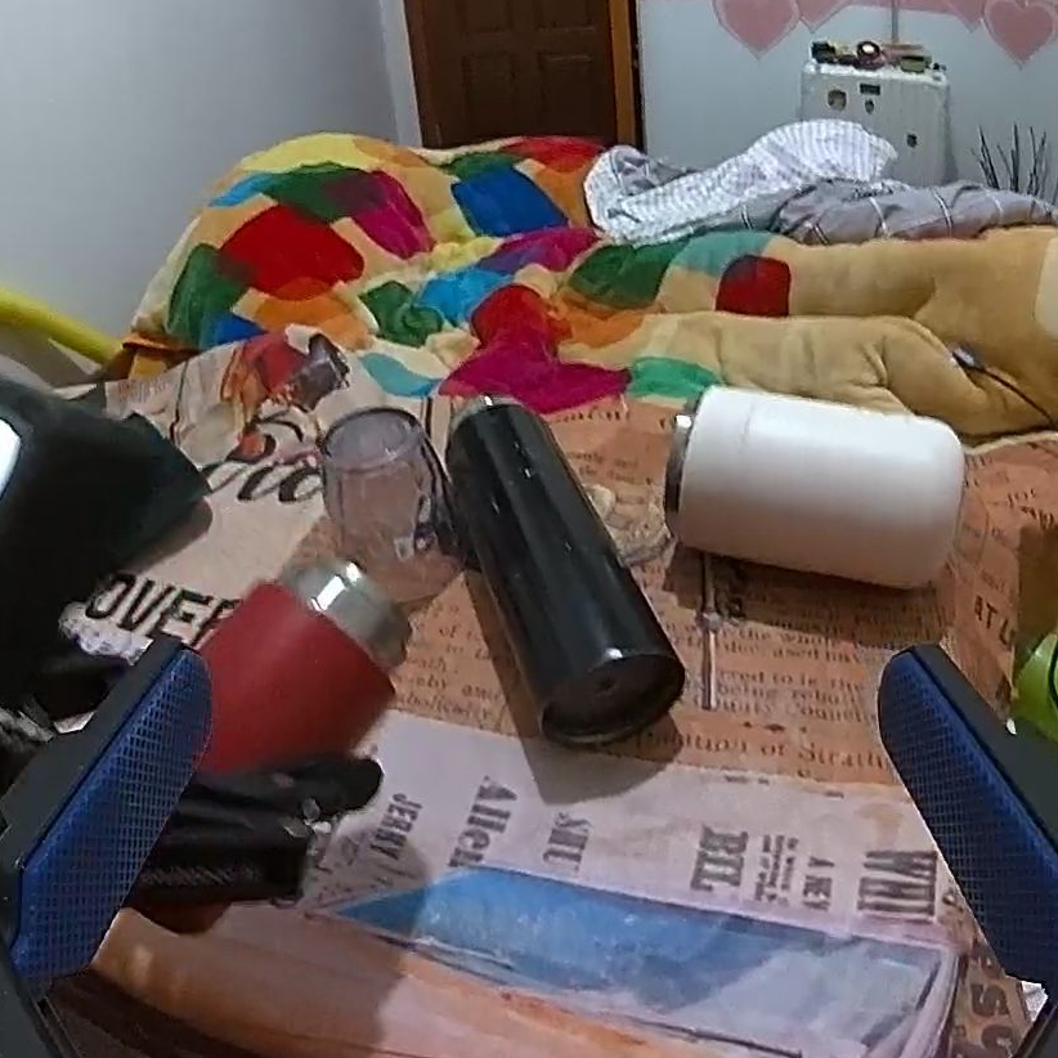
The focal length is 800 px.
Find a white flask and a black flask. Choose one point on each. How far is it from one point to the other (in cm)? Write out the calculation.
White flask: pixel (821, 488), depth ≈ 34.2 cm
Black flask: pixel (557, 572), depth ≈ 33.1 cm
Gap across the image ≈ 12.4 cm
Depth gap = 34.2 - 33.1 = 1.1 cm
Straight-line distance = √(gap across the image² + depth gap²) = √(12.4² + 1.1²) = 12.4 cm
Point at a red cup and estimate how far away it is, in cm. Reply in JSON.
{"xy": [300, 675], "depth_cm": 22.1}
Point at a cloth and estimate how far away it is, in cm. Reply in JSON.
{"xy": [693, 842], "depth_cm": 27.9}
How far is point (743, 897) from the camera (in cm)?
25.6
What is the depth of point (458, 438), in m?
0.431
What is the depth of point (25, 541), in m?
0.124
